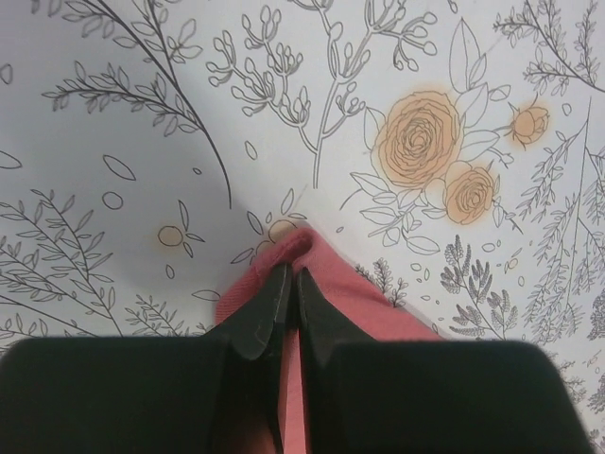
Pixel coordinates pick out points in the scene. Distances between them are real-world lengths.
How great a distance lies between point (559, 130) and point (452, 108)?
63 mm

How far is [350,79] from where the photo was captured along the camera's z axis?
0.129m

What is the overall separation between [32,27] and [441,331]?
0.211 m

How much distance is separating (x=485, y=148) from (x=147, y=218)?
14.0 centimetres

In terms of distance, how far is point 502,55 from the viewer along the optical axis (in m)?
0.143

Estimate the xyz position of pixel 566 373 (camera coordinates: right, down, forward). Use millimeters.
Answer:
(194, 102, 261)

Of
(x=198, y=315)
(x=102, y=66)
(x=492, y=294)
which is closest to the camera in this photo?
(x=102, y=66)

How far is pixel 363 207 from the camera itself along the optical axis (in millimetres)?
152

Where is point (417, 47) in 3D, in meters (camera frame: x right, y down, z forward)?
(0.044, -0.065, 0.132)

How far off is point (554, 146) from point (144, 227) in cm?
18.2

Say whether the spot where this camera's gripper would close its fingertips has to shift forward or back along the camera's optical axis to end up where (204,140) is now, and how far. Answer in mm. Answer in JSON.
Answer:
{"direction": "back", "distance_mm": 27}

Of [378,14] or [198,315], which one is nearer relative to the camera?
[378,14]

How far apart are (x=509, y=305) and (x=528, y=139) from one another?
0.096 m

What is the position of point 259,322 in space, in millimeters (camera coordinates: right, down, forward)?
(-8, 22, 88)

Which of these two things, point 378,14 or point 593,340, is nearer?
point 378,14

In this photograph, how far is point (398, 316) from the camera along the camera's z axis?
18.0cm

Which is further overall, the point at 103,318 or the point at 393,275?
the point at 393,275

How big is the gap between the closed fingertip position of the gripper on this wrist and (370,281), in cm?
4.1

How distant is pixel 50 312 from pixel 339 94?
0.128 meters

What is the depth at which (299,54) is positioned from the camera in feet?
0.395

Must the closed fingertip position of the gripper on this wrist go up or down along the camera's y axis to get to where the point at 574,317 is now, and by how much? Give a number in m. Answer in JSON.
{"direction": "down", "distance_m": 0.038}

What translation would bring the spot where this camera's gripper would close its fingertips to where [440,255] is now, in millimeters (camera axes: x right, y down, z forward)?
(71, -6, 27)

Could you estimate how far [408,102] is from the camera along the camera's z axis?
5.49 inches

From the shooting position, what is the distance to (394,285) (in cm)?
17.5

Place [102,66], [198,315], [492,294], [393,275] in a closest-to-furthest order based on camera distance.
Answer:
[102,66] → [198,315] → [393,275] → [492,294]

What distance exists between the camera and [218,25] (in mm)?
110

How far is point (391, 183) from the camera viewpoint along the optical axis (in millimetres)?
151
